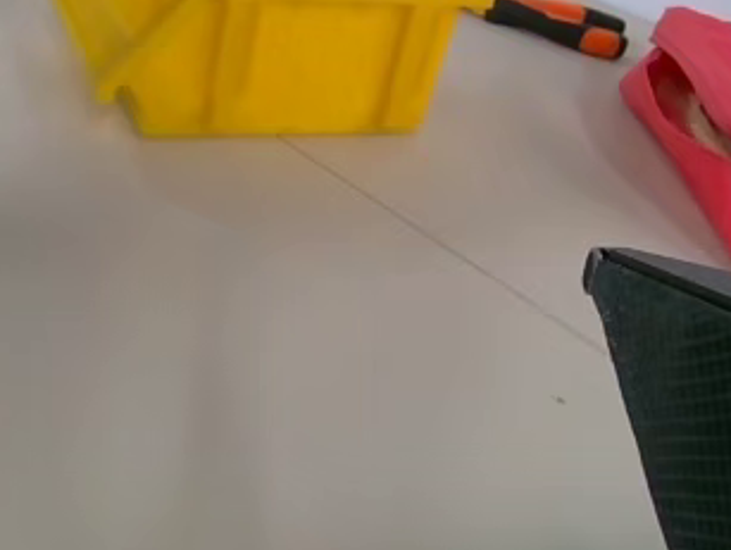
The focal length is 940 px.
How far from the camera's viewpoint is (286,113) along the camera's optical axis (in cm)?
44.9

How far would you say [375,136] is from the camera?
1.641 feet

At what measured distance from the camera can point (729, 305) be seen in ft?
0.272

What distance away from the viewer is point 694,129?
21.27 inches

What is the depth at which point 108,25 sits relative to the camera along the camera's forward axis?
42.1 cm

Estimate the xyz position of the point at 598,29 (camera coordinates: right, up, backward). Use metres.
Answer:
(0.157, 0.168, -0.660)

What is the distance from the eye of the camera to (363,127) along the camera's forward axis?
0.477 metres

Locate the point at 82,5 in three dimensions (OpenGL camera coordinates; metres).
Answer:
(-0.140, 0.134, -0.444)

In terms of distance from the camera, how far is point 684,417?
0.289 feet

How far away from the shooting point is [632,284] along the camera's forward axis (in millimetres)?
100

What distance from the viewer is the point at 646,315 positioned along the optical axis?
0.096 meters

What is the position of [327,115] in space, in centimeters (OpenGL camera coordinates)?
(-1.9, 7.8, -45.9)
